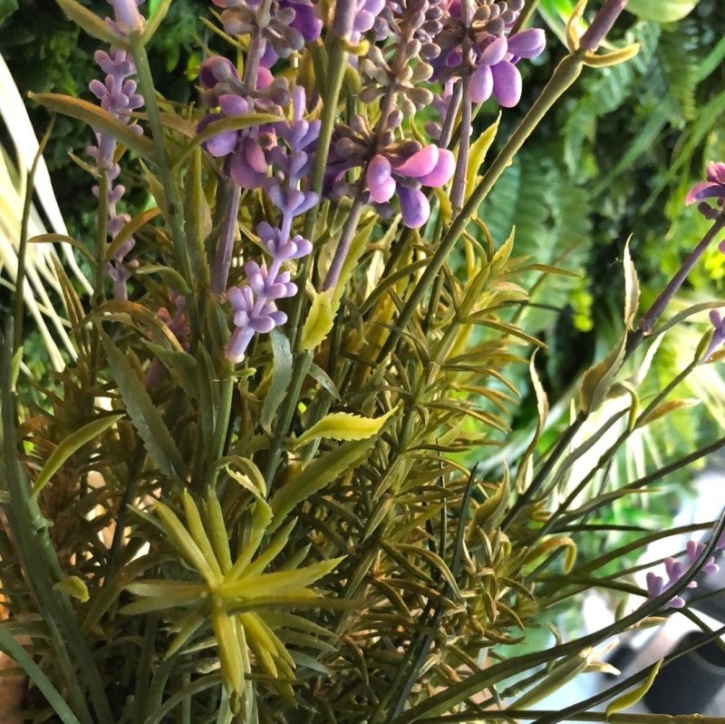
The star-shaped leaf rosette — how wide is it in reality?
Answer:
That'd be about 6.5 centimetres.
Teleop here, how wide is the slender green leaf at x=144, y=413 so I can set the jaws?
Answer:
About 0.8 centimetres across.
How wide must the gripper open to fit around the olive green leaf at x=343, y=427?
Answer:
It's about 0.8 centimetres across.
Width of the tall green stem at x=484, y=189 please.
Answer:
About 0.3 centimetres, judging by the image.
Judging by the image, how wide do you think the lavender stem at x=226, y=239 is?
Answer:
About 0.4 centimetres.
